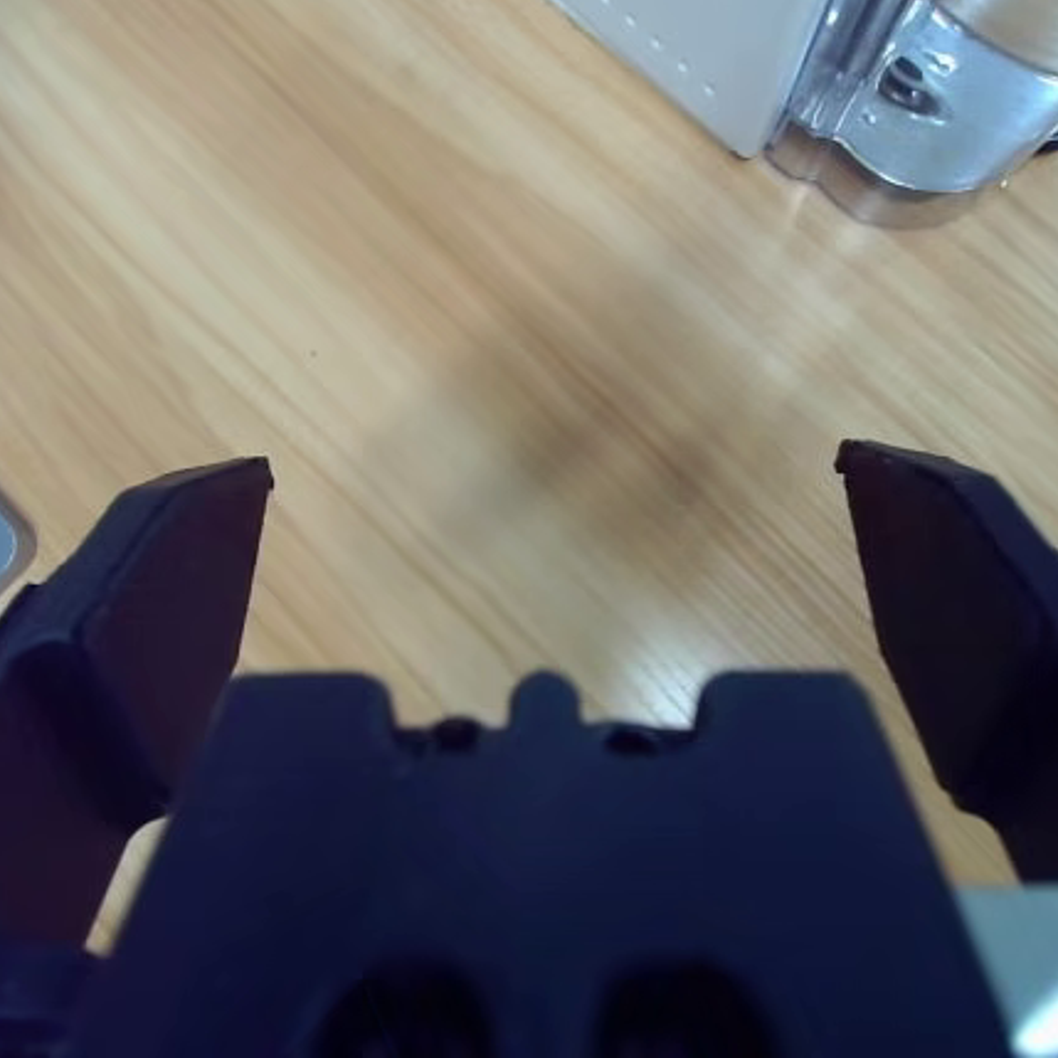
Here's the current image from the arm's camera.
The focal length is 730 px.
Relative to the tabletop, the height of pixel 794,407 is 0.0 cm.
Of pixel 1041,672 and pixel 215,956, pixel 215,956 is higher.
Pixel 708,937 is 19.7 cm above the tabletop.
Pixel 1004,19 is 9.0 cm above the tabletop.
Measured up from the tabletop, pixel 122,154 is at 0.0 cm.
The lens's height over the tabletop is 24.5 cm.
